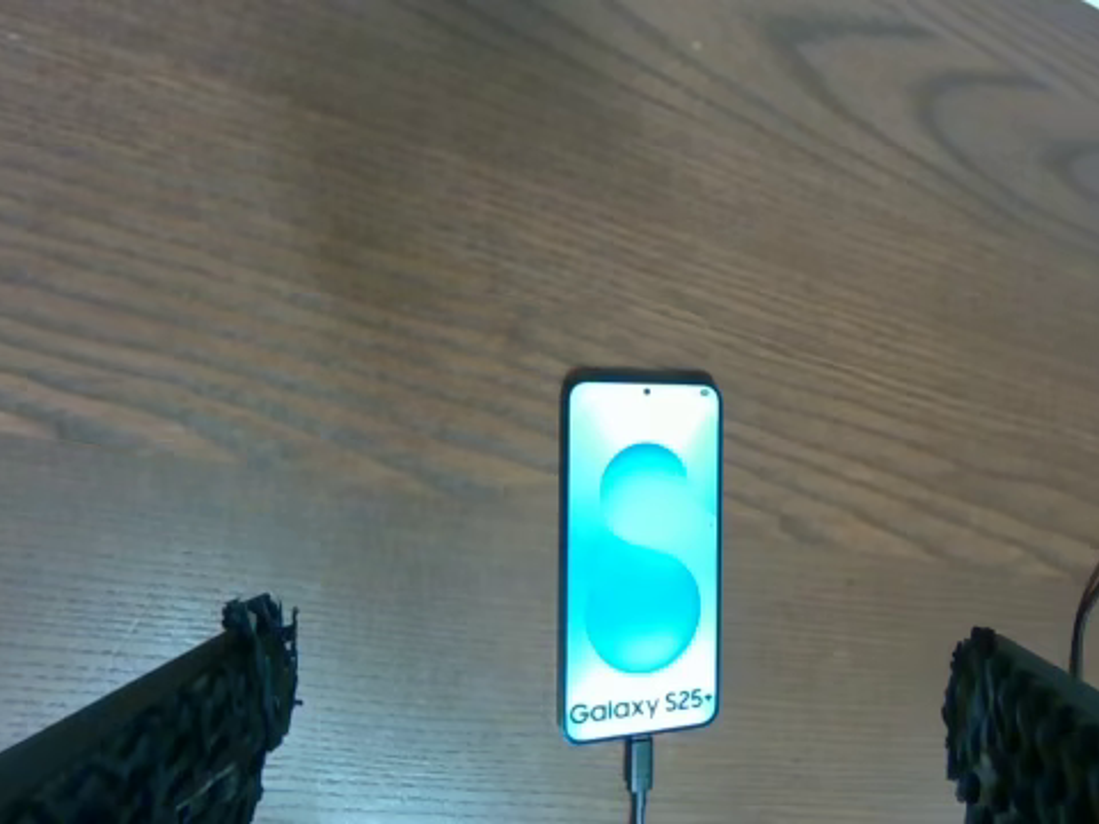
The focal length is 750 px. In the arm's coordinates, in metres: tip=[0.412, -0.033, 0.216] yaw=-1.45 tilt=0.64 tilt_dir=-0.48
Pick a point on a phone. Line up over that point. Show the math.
Phone: pixel (642, 415)
Where the gripper would land: (403, 525)
Offset right in the picture ≈ 0.100 m
Offset up in the picture ≈ 0.047 m
Picture right, in the arm's axes = (cos(yaw), sin(yaw)) = (cos(-1.45), sin(-1.45)) = (0.121, -0.993)
Picture up, in the arm's axes = (-sin(yaw), cos(yaw)) = (0.993, 0.121)
Move = offset right × picture right + offset up × picture up = 0.100 × (0.121, -0.993) + 0.047 × (0.993, 0.121) = (0.059, -0.094) m
New position = tip + move = (0.412, -0.033) + (0.059, -0.094) = (0.471, -0.127) m
Distance to move = √(0.059² + (-0.094)²) = 0.111 m
Lined up before moving (within 0.02 m)? 0.111 ≥ 0.02, so no
